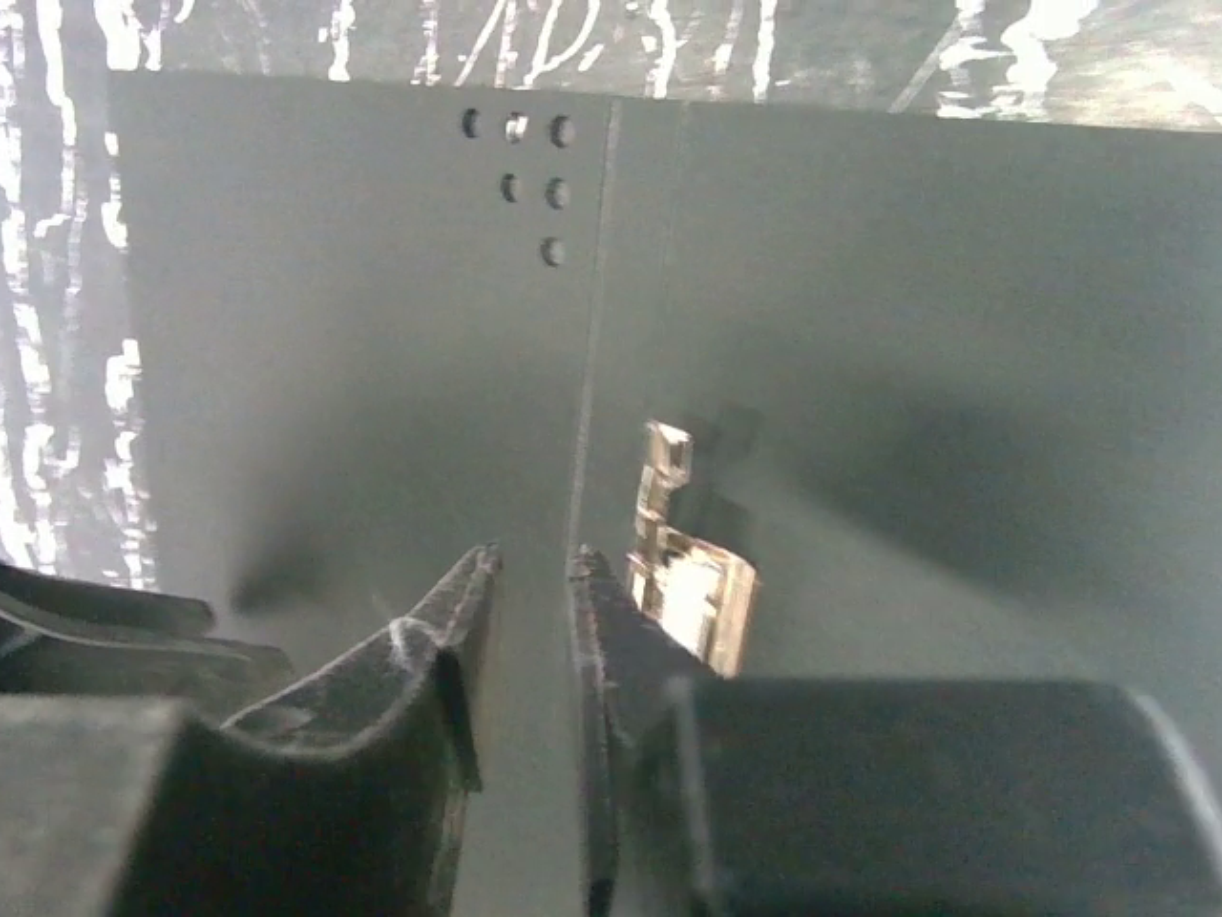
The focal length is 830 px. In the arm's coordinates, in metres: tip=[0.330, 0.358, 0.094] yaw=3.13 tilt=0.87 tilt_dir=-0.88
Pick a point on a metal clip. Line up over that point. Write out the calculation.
Metal clip: pixel (692, 581)
Spot straight below the gripper: (712, 480)
Gap right in the image ≈ -0.003 m
Gap up in the image ≈ -0.027 m
Image right, in the arm's axes = (cos(yaw), sin(yaw)) = (cos(3.13), sin(3.13)) = (-1.000, 0.012)
Image up, in the arm's axes = (-sin(yaw), cos(yaw)) = (-0.012, -1.000)
Move = gap right × image right + gap up × image up = -0.003 × (-1.000, 0.012) + (-0.027) × (-0.012, -1.000) = (0.003, 0.027) m
Target = tip + move = (0.330, 0.358) + (0.003, 0.027) = (0.333, 0.385) m
Length of the move = √(0.003² + 0.027²) = 0.027 m
Lined up before moving (within 0.02 m)? 0.027 ≥ 0.02, so no
